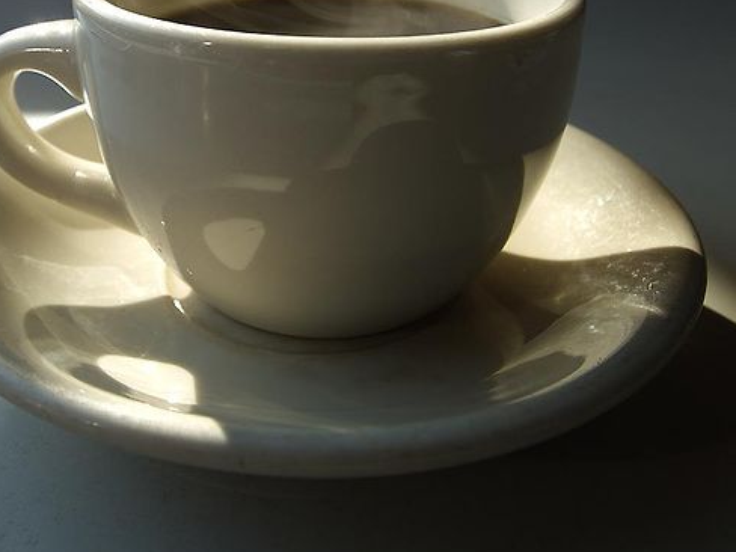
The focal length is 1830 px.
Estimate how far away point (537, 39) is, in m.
0.34
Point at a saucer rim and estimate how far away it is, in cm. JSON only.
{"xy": [297, 438], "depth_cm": 29.3}
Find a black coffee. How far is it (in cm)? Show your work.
Position in the image: (332, 15)
Edge pixels: (160, 15), (498, 21)
Span in the image = sqrt((498 - 160)**2 + (21 - 15)**2) = 338 px
Actual span ~ 7.6 cm
Distance from the camera = focal length * actual span / span in the image = 1830 * 7.6 / 338 = 41.1 cm
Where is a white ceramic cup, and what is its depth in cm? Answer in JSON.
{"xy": [299, 122], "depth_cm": 32.7}
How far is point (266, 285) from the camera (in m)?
0.34
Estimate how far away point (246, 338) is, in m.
0.35
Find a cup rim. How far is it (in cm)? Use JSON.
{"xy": [322, 42], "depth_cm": 32.5}
